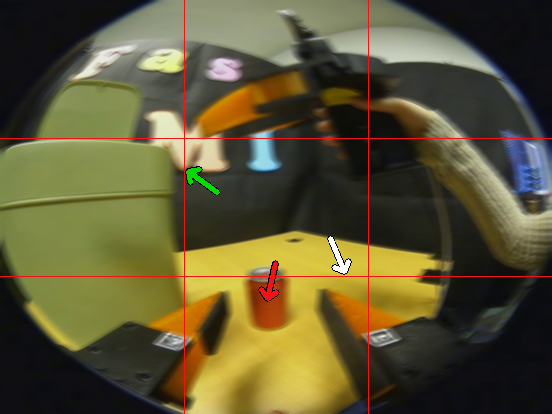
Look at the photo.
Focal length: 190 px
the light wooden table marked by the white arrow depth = 17.5 inches
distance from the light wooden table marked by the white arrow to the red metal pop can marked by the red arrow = 11.9 inches
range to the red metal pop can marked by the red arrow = 8.4 inches
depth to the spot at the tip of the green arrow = 26.2 inches
